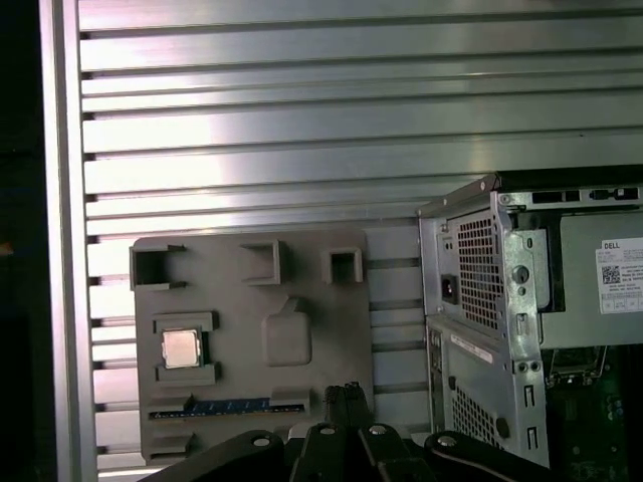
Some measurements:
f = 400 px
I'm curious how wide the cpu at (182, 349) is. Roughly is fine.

3 centimeters wide.

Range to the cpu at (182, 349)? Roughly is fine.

36 centimeters or so.

